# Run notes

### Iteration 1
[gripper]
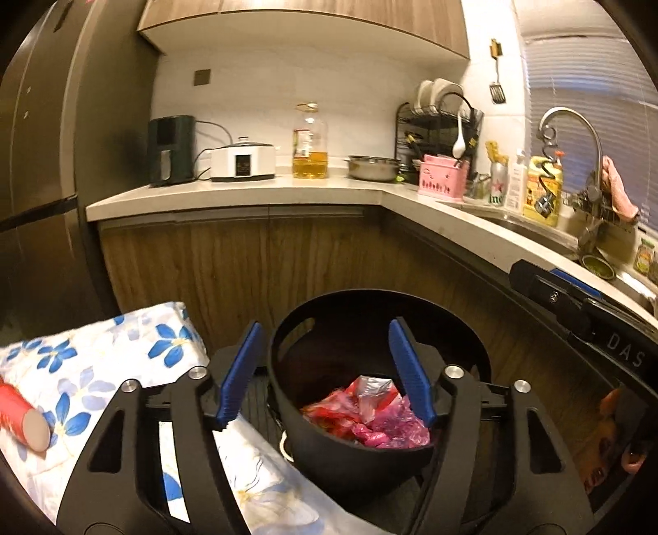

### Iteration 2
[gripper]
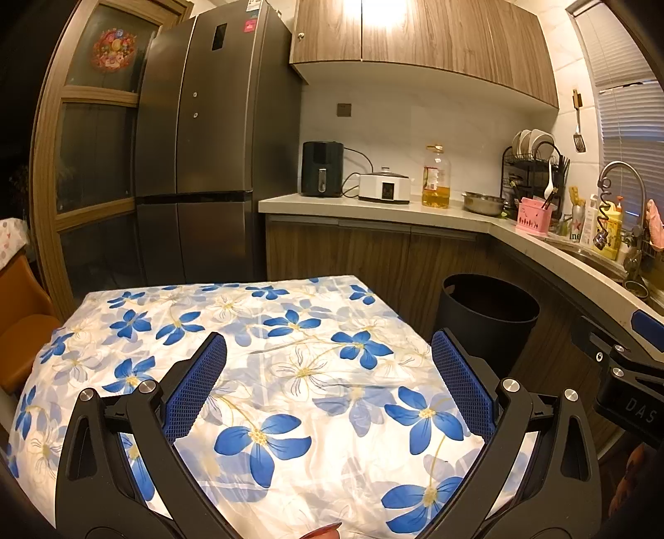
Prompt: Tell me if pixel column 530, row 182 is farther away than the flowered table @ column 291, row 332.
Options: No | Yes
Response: Yes

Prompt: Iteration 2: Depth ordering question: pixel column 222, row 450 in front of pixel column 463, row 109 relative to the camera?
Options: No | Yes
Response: Yes

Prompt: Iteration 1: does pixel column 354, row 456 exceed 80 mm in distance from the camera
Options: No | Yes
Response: Yes

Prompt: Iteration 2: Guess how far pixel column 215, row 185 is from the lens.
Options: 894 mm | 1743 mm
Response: 894 mm

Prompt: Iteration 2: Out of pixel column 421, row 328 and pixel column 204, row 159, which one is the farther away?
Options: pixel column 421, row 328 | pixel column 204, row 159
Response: pixel column 421, row 328

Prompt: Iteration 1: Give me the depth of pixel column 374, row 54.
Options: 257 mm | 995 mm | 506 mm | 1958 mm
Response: 995 mm

